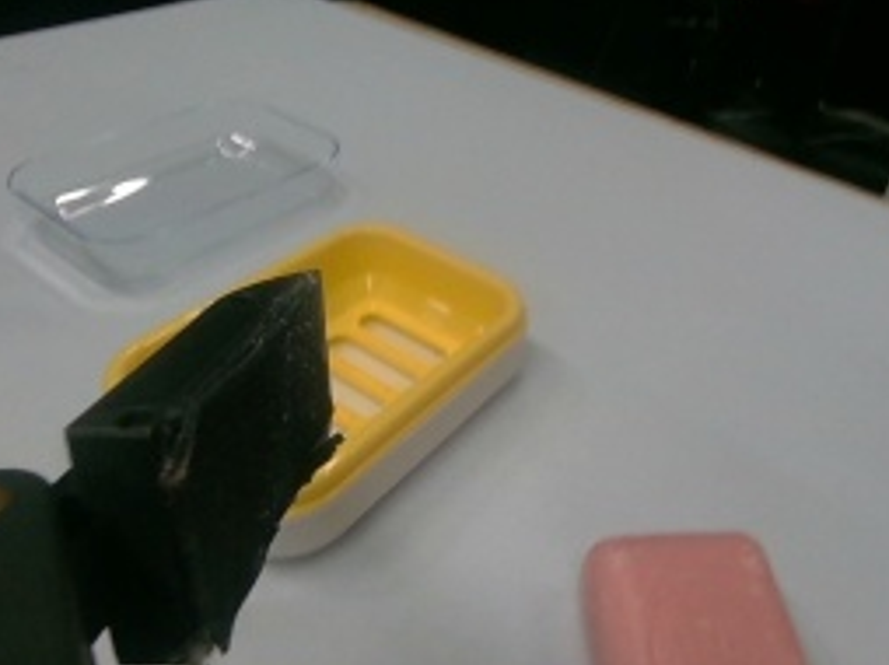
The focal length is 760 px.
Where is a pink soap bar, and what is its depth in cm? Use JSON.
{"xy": [694, 642], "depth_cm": 19.3}
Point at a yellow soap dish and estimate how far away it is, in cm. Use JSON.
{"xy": [425, 316], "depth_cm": 31.2}
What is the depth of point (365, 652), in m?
0.212
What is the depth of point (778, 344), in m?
0.341
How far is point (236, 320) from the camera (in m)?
0.073
